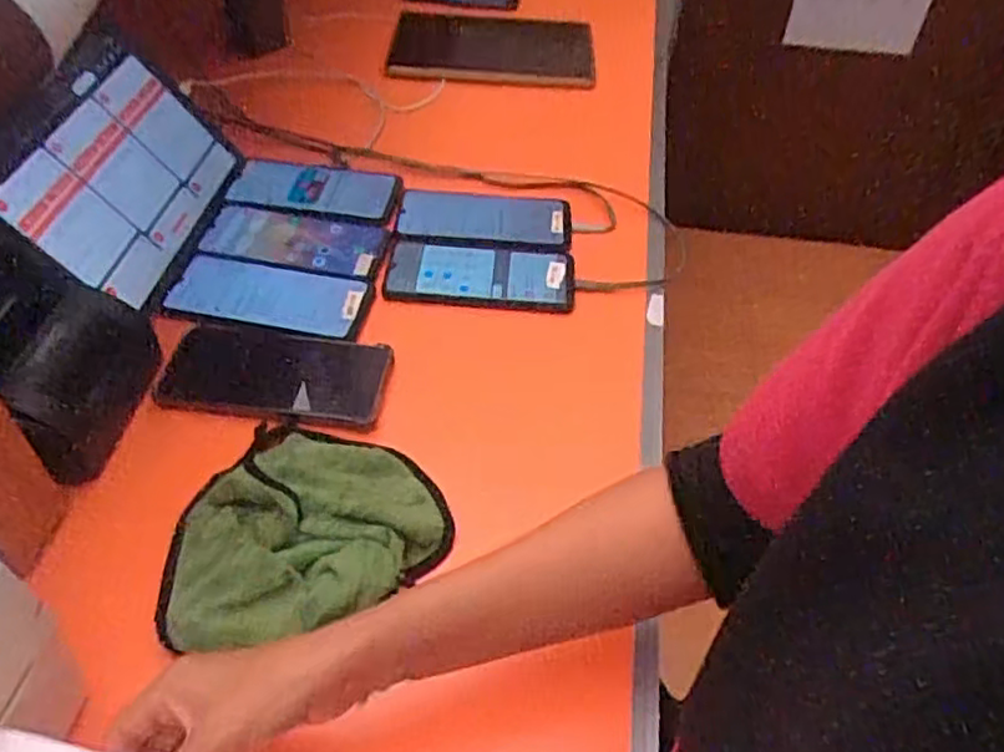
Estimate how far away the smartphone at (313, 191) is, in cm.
75.2
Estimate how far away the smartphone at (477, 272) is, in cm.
67.7
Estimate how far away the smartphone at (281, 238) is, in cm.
70.0
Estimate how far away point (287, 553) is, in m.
0.49
